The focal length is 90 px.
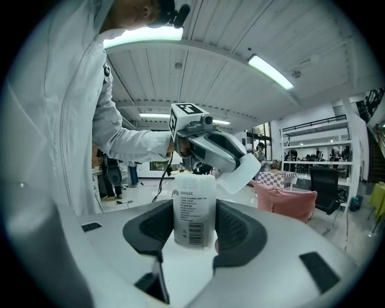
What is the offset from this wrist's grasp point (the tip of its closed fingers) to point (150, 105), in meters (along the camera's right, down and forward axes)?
(-1.569, -1.878, 2.754)

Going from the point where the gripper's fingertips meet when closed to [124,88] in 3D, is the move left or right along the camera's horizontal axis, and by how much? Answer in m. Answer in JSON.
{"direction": "left", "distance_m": 2.093}

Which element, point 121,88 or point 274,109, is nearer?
point 121,88

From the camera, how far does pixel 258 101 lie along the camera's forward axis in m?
2.47

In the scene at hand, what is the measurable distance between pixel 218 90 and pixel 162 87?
165.1cm

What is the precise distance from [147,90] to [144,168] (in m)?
4.07

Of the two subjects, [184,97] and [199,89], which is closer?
[199,89]

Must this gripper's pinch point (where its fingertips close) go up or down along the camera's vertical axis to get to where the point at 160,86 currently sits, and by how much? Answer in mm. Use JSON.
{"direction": "up", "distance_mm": 2048}

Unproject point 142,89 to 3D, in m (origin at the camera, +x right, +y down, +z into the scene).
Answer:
(-1.560, -2.006, 2.191)

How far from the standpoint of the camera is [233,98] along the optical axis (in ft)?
8.61

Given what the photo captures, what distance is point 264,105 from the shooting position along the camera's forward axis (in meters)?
2.61

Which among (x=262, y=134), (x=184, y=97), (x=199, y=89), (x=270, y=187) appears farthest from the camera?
(x=262, y=134)

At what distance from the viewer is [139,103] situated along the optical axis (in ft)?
9.06

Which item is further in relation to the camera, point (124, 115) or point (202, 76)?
point (124, 115)

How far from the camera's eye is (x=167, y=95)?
2.62m

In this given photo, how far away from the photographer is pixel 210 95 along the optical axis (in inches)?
102.17

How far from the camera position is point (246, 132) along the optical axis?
223.96 inches

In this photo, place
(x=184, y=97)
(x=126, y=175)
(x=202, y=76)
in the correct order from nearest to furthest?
(x=202, y=76), (x=184, y=97), (x=126, y=175)

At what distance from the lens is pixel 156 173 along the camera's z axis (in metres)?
5.09

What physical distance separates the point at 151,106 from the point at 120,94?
3.822ft

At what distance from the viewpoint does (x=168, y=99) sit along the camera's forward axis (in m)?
2.82

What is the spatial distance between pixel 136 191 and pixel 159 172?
2269 millimetres

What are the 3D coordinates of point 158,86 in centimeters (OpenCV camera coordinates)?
(-102.7, -199.7, 213.7)

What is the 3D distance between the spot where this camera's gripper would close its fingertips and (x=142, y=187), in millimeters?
4142

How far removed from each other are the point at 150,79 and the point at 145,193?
3.51m

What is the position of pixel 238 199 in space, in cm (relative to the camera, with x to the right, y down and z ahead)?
(139.2, 136.8, 259.1)

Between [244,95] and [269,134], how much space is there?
5570 mm
